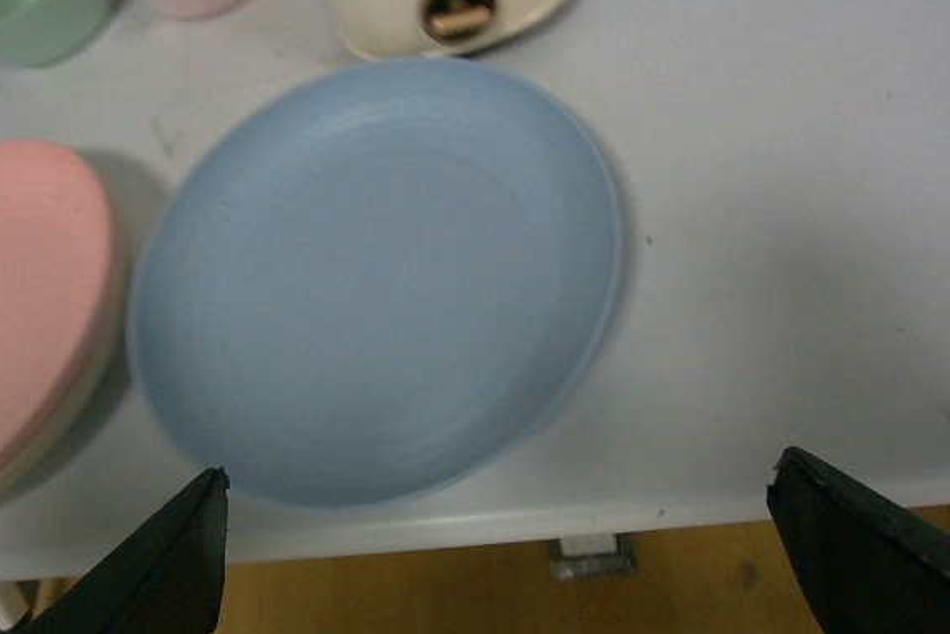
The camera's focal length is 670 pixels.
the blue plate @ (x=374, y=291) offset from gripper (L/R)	Left by 2.8 cm.
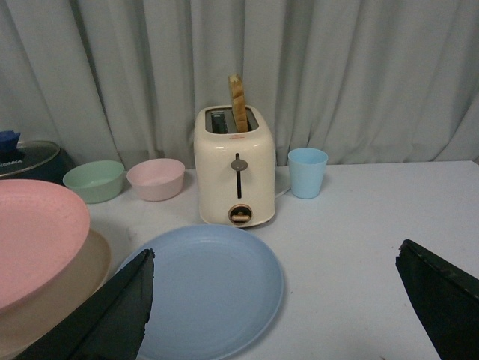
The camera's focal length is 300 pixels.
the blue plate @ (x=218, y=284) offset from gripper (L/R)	Left by 3.8 cm.
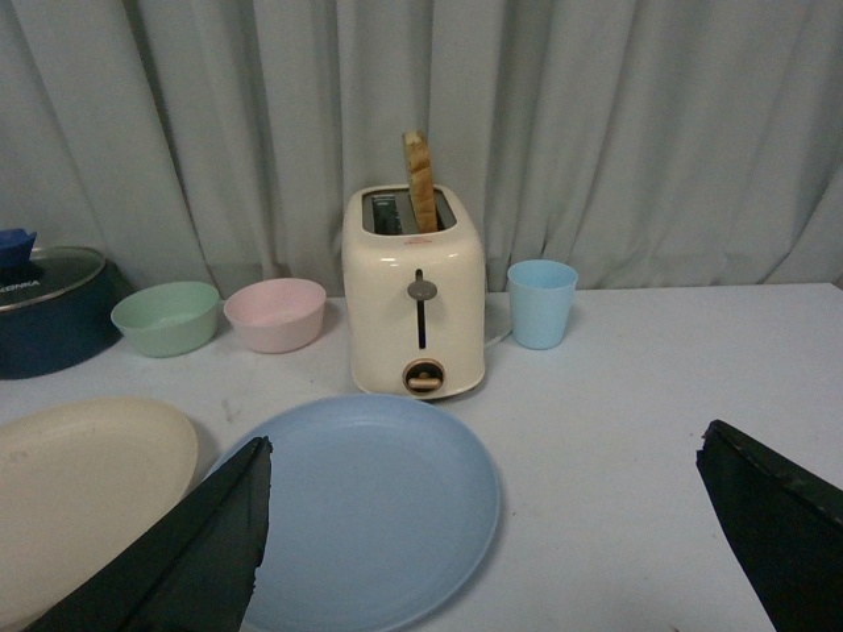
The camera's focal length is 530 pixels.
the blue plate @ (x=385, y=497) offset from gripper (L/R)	Left by 3.8 cm.
